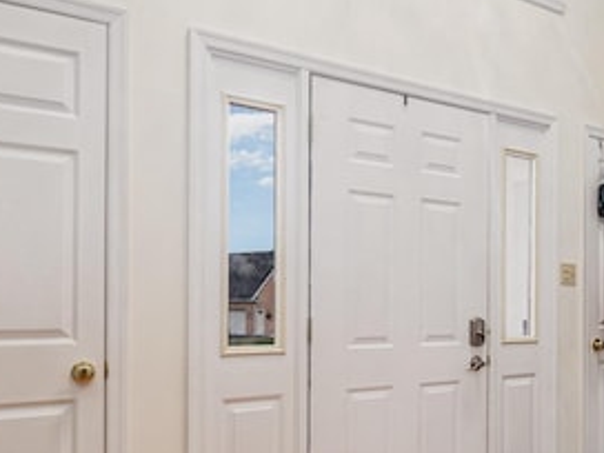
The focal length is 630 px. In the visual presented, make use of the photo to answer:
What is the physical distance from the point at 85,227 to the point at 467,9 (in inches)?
76.9

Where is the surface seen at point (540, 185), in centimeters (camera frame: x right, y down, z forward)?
(123, -21, 310)

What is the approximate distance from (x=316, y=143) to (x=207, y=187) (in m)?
0.49

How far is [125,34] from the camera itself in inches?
94.1

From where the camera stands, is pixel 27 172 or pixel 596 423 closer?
pixel 27 172

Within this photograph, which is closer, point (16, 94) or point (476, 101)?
point (16, 94)

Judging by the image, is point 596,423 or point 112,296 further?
point 596,423

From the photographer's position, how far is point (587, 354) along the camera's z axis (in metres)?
3.08

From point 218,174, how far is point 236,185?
0.27 feet

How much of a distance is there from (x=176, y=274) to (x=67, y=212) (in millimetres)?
383

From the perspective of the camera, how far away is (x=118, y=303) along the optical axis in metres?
2.25

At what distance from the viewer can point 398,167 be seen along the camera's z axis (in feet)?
9.09

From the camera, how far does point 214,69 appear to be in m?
2.51

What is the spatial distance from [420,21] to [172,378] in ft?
6.10

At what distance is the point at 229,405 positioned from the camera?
2.37 metres

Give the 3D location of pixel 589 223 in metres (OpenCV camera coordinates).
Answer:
(1.55, -0.03, 3.19)

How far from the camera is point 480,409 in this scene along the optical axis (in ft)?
9.17

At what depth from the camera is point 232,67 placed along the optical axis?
2550 mm

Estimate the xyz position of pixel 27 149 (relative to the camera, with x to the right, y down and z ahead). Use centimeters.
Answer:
(-82, -22, 223)

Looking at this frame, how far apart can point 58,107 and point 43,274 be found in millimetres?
534

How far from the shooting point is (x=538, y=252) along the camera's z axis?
303 centimetres
